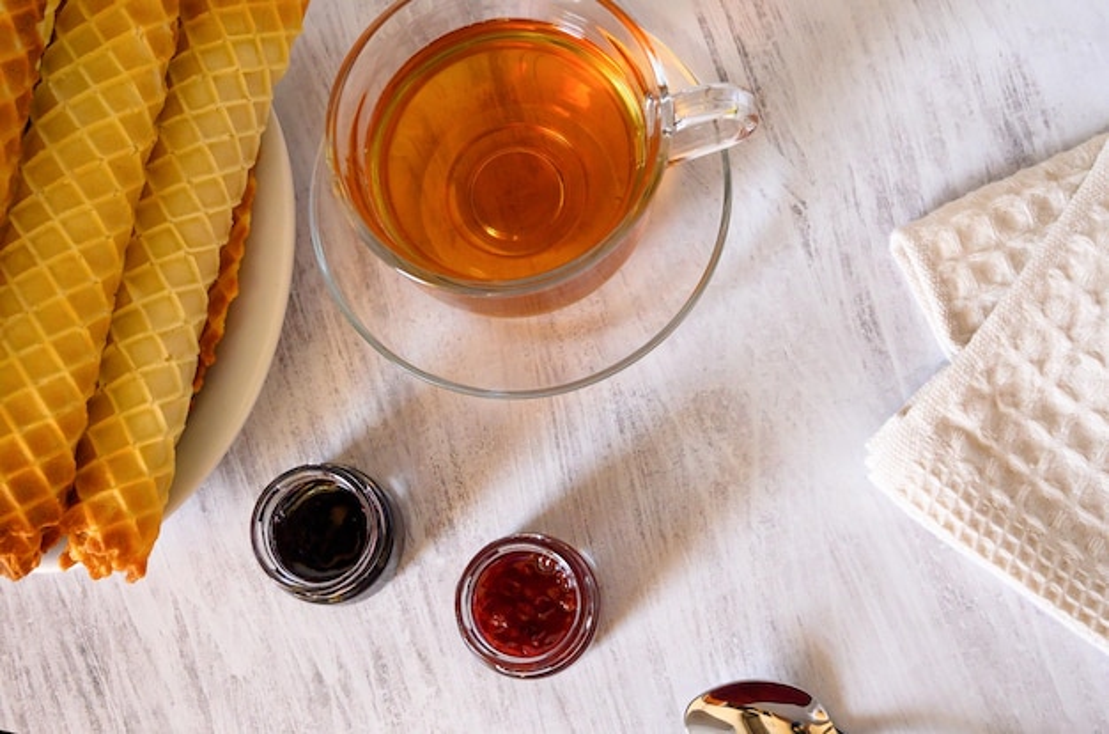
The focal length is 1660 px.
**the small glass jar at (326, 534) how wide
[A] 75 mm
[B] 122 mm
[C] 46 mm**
[C]

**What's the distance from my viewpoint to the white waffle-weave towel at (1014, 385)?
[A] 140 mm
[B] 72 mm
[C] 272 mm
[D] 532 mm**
[D]

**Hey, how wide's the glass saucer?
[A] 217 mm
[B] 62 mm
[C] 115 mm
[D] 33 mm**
[C]

